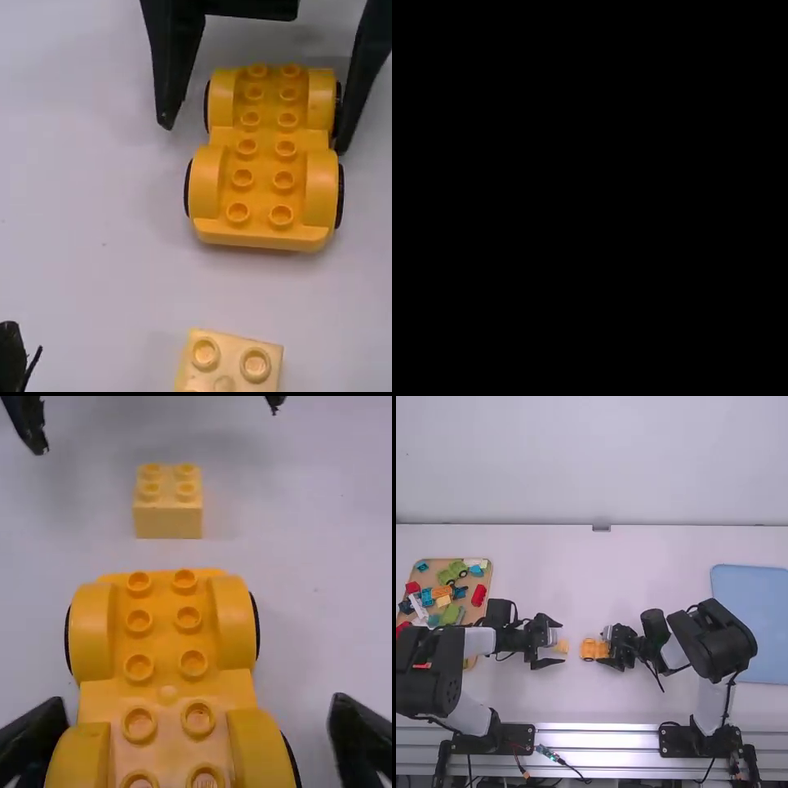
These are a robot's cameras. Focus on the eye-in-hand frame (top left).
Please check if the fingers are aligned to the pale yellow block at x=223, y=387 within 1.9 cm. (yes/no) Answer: No
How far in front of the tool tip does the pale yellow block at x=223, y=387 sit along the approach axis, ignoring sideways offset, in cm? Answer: 1.5
